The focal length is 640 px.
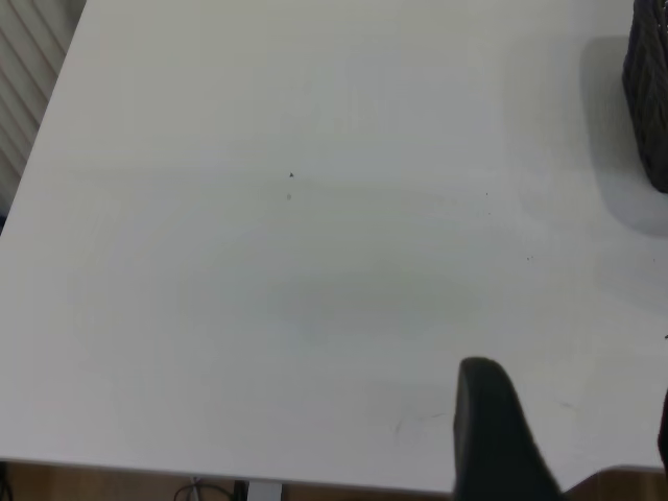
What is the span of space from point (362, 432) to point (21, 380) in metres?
0.232

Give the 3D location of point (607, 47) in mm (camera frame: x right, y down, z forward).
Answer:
(235, -186, 569)

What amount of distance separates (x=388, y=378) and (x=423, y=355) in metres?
0.029

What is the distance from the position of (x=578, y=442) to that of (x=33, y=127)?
0.737 meters

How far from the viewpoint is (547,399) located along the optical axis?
1.389 ft

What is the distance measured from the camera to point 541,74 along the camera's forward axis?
556 mm

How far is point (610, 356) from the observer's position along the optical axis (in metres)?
0.437

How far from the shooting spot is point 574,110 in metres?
0.538

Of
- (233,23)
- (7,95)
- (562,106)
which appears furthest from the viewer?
(7,95)

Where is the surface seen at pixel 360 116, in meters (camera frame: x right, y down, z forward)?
(0.016, -0.119, 0.537)

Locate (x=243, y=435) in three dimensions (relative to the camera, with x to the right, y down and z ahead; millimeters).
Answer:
(-63, 115, 415)

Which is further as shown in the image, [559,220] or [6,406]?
[559,220]

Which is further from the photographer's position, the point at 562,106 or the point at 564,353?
the point at 562,106

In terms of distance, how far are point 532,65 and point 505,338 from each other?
0.258 metres

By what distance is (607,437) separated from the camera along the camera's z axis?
16.20 inches

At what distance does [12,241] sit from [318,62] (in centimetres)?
29.0

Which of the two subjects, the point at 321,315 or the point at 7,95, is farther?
the point at 7,95

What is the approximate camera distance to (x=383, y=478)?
0.402 meters

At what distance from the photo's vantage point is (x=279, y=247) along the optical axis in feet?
1.572

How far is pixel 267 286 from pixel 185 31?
269 millimetres

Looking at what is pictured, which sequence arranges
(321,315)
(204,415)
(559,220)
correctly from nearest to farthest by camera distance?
(204,415) → (321,315) → (559,220)

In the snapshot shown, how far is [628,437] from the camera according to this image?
41.1cm

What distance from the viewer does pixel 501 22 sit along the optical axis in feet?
1.917
